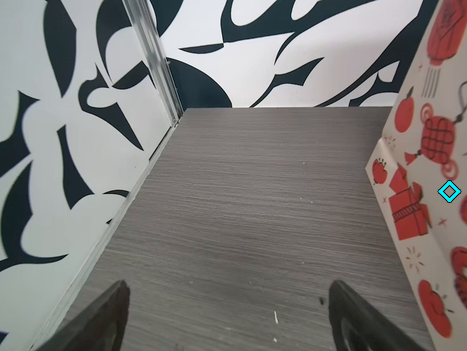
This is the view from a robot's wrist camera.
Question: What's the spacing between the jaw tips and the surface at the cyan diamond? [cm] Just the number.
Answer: 19.0

